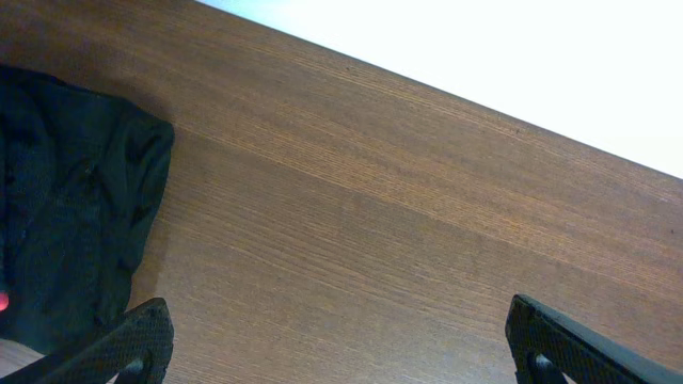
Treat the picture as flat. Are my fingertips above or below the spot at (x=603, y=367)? above
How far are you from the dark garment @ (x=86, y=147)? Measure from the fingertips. roughly 11.8 inches
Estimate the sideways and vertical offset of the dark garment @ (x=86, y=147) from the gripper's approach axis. left 8.5 inches / down 0.9 inches
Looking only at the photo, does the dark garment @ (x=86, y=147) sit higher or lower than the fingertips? higher
